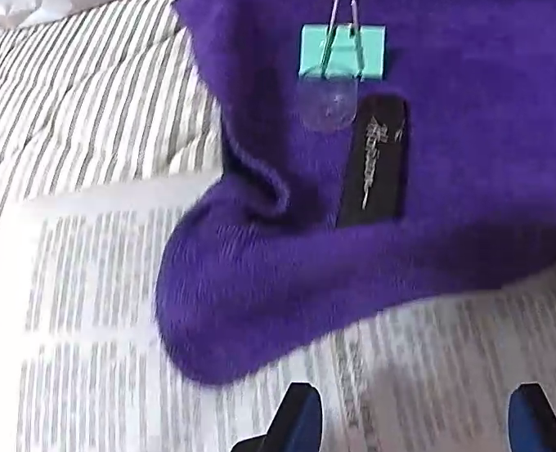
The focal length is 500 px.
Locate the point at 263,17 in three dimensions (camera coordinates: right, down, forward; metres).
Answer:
(-0.013, -0.115, 0.264)

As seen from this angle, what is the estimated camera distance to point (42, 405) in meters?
0.17

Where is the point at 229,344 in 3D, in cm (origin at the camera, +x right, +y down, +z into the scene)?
(-1.7, 3.8, 16.1)

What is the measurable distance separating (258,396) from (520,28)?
25.6cm

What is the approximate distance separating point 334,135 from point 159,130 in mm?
90

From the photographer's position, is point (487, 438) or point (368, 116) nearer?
point (487, 438)

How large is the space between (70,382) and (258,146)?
11.5cm

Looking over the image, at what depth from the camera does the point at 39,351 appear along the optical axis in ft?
0.59

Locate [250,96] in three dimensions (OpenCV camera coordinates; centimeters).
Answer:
(-1.3, -5.5, 21.2)

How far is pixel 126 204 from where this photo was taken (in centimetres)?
21.6

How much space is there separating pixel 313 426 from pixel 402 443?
0.167ft

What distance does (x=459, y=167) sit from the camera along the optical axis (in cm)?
20.2

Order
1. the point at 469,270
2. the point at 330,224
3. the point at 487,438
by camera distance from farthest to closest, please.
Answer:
1. the point at 330,224
2. the point at 469,270
3. the point at 487,438

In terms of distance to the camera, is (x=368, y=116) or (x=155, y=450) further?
(x=368, y=116)

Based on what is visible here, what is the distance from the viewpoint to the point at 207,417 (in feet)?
0.52

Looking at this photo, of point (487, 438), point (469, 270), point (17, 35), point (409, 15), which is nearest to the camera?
point (487, 438)

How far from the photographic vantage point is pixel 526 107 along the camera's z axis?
22.2 cm

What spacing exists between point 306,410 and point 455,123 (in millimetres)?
162

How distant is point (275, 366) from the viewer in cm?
16.7

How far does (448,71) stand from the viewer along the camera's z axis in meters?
0.24

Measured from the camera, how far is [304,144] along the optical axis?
0.22 meters

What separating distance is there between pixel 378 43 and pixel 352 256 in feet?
0.44

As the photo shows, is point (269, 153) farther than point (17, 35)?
No
